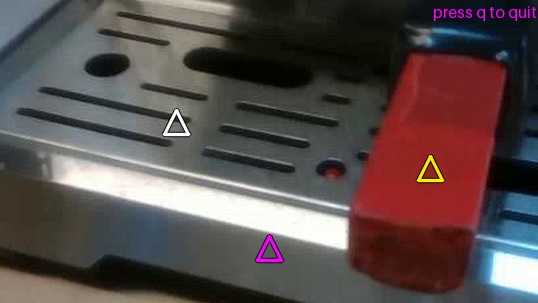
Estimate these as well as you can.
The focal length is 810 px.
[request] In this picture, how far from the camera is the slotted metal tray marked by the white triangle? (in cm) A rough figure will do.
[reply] Approximately 31 cm
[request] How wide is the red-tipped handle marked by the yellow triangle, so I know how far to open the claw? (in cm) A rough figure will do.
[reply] Approximately 2 cm
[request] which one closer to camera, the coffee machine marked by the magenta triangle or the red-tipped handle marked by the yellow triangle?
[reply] The red-tipped handle
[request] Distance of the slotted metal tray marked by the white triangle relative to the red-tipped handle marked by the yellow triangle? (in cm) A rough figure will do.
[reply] Approximately 19 cm
